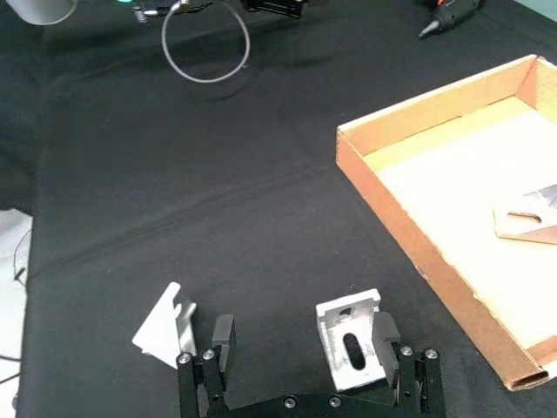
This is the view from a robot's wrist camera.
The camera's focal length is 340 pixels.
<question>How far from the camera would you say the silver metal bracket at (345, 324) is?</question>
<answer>21.1 centimetres.</answer>
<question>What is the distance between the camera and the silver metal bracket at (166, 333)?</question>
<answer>19.1 centimetres.</answer>
